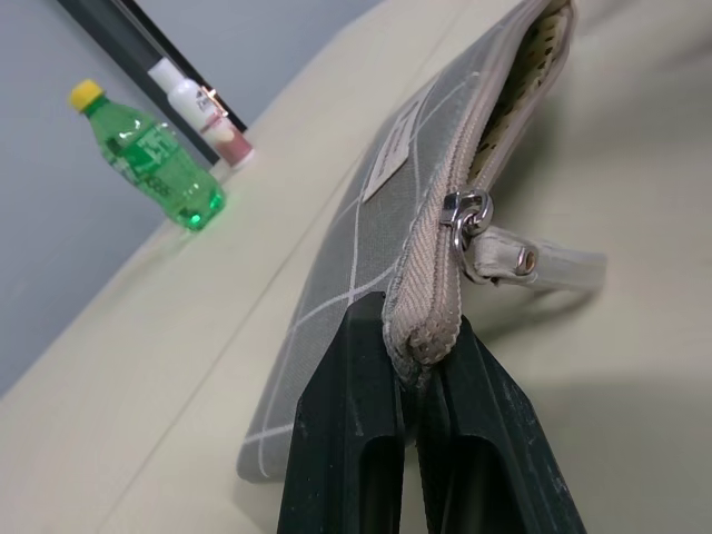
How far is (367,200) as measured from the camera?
0.159 meters

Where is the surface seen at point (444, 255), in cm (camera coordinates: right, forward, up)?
(1.6, 7.8, 0.2)

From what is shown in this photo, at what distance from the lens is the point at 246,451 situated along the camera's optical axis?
154 millimetres

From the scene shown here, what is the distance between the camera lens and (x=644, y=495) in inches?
3.24

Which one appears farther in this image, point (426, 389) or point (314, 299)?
point (314, 299)

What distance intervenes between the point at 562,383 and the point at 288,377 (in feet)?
0.268

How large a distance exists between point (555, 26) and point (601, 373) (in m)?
0.100

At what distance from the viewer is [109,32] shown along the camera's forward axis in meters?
0.812

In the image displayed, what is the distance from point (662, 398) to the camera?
91 mm

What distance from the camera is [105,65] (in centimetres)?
84.3

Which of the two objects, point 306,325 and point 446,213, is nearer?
point 446,213

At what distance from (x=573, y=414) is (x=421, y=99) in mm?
122

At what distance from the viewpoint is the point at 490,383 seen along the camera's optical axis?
0.212ft

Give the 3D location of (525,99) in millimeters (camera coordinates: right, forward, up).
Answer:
(47, 120, 46)

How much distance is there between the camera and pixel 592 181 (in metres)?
0.148

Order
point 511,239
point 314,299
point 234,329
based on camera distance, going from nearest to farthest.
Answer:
point 511,239 < point 314,299 < point 234,329

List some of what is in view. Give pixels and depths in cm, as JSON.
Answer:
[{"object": "pale strap", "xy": [540, 263], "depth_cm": 9.3}]

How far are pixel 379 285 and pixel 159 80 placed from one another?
1.637ft
